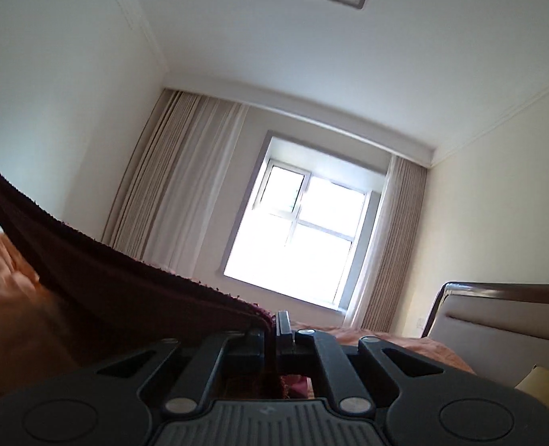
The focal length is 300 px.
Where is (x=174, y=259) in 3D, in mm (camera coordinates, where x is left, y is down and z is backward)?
(1060, 375, -3001)

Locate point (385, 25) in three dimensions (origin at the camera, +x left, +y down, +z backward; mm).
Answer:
(-818, -1481, -1728)

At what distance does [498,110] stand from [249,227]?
2.892m

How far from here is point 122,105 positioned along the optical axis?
2.575 m

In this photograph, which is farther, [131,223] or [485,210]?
[131,223]

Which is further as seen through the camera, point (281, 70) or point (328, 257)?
point (328, 257)

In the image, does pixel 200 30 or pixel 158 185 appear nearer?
pixel 200 30

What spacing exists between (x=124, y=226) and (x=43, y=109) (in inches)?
67.01

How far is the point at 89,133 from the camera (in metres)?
2.236

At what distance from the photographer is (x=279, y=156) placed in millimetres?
3641

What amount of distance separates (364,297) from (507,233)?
1.713 m

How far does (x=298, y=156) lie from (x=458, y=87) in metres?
2.036

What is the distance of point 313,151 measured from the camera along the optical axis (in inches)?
131.99

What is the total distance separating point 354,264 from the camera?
338.2 cm

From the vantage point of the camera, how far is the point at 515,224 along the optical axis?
143.0 centimetres

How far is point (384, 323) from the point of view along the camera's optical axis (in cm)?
288.1

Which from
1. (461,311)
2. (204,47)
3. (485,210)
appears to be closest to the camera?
(461,311)

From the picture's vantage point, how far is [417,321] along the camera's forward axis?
2375 millimetres

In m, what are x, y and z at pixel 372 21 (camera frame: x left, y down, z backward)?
(-0.718, -1.508, -1.739)

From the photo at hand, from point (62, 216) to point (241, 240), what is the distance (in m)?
1.935

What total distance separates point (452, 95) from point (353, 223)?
195.1 centimetres

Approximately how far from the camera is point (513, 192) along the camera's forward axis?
152.1 cm

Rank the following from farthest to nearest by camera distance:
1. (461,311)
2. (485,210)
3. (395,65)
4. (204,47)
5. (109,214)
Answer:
1. (109,214)
2. (204,47)
3. (395,65)
4. (485,210)
5. (461,311)
